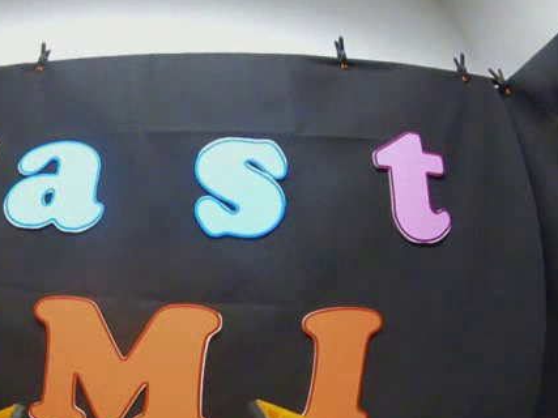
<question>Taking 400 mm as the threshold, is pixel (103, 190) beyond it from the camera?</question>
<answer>yep</answer>
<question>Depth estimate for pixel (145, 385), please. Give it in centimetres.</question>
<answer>68.5 cm</answer>
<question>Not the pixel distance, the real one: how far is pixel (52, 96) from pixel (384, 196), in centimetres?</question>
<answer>82.1 cm</answer>
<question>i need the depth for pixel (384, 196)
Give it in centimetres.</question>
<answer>88.8 cm</answer>
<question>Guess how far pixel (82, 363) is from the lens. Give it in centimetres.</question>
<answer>68.2 cm</answer>
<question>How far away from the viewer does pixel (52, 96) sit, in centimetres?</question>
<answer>92.2 cm</answer>
